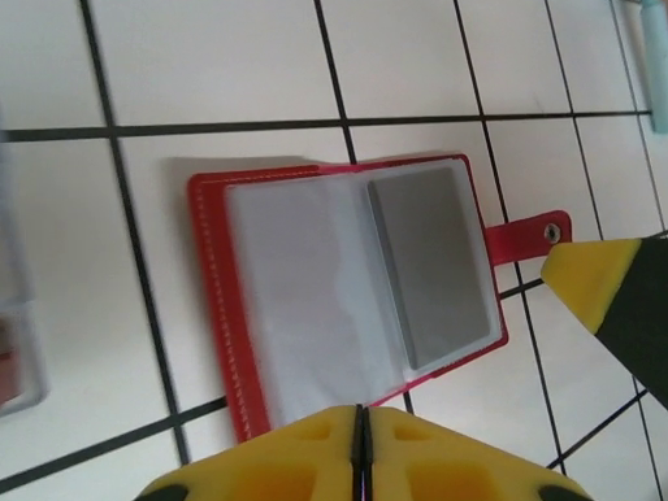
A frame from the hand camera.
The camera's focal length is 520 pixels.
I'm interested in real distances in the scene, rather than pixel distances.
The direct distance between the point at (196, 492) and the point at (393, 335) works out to 16.4cm.
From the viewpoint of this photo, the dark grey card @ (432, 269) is 23.8cm away.
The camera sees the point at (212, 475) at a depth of 6.8cm.
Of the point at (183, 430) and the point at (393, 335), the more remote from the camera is the point at (393, 335).
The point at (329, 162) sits 22.5cm from the camera.
